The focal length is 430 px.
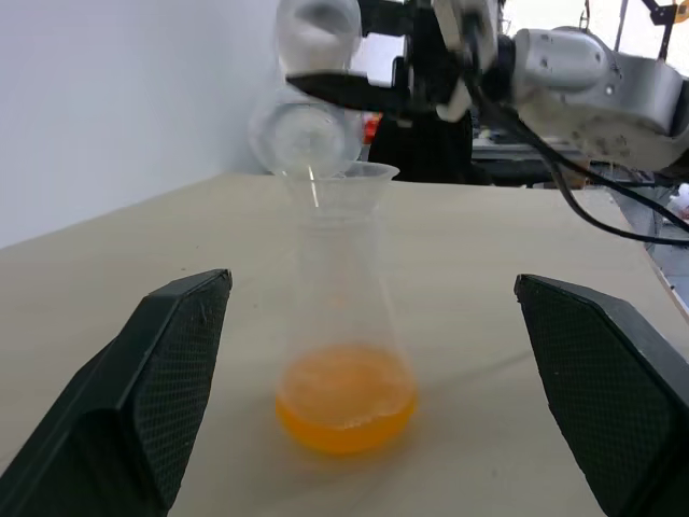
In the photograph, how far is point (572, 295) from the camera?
8.0 cm

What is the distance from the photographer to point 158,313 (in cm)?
7.1

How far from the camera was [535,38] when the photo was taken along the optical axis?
0.258 meters

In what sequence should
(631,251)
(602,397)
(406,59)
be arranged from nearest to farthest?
1. (602,397)
2. (406,59)
3. (631,251)

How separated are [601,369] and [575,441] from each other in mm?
16

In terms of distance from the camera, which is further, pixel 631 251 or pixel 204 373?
pixel 631 251

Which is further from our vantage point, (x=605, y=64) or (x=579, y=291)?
(x=605, y=64)

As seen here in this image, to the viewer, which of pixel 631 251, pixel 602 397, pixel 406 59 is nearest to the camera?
pixel 602 397

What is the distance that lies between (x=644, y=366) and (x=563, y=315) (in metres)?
0.021

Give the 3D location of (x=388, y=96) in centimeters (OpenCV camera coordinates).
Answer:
(2.7, -10.3, 26.5)

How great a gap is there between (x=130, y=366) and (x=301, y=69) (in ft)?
0.801

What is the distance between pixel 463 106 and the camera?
0.266 metres

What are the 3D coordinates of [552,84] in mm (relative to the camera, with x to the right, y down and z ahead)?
(131, -111, 264)

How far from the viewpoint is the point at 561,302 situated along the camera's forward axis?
8.3 cm

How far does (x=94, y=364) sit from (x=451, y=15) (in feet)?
0.791

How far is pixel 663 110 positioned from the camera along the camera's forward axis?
0.273 m

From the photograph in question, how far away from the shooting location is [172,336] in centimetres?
6.9

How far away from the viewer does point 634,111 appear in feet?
0.888

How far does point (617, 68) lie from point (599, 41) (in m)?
0.021

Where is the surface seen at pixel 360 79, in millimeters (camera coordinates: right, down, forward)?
(10, -113, 263)

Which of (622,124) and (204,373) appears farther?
(622,124)

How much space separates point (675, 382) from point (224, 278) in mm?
85

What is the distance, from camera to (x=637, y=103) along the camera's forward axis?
270 millimetres
